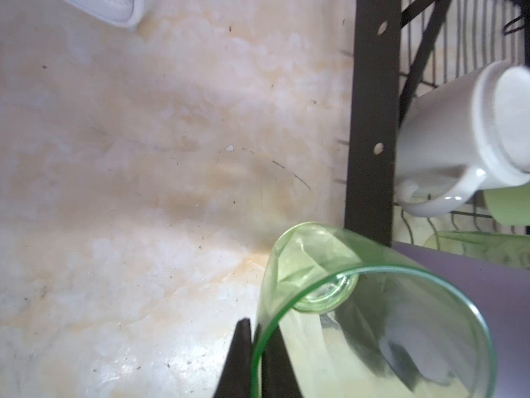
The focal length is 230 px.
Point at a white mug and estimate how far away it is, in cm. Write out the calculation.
Location: (475, 138)
Edges: (448, 83), (487, 188)
Span in the image = √((487 - 448)² + (188 - 83)²) = 112 px
True span ≈ 7.8 cm
Depth = focal length · true span / span in the image = 230 · 7.8 / 112 = 16.0 cm
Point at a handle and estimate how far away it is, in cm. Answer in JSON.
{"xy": [443, 203], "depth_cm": 16.6}
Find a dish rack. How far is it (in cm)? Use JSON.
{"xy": [480, 37], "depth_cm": 30.5}
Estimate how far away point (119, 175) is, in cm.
17.5
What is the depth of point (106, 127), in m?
0.173
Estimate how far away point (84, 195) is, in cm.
16.7
